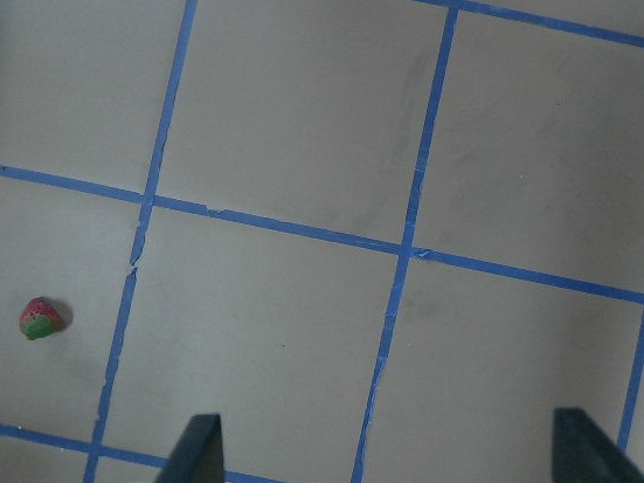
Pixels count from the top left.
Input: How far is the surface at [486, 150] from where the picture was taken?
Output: 0.501 meters
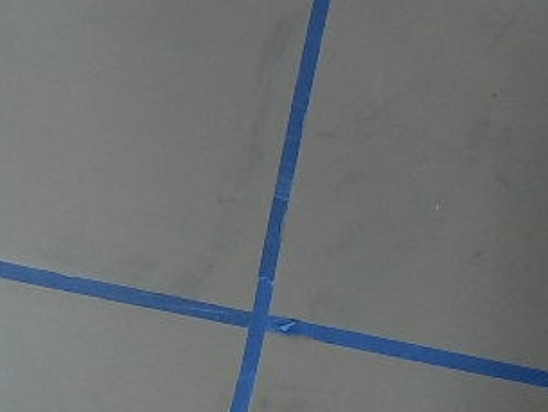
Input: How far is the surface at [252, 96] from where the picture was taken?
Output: 0.518 meters
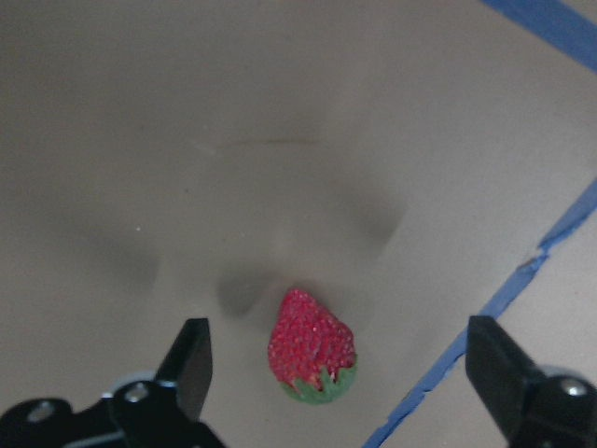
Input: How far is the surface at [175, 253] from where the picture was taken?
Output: 0.148 meters
